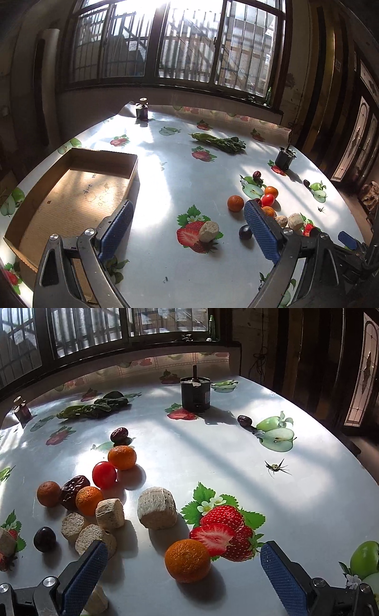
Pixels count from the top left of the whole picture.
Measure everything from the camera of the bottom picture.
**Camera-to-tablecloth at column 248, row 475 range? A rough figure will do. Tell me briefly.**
The depth is 213 mm.

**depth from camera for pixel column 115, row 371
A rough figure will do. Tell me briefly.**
Close to 540 mm.

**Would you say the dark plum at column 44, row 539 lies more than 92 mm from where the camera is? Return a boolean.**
true

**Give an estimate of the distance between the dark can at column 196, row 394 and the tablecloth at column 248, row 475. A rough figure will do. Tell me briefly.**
They're about 197 mm apart.

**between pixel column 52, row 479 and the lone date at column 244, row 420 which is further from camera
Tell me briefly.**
It's the lone date at column 244, row 420.

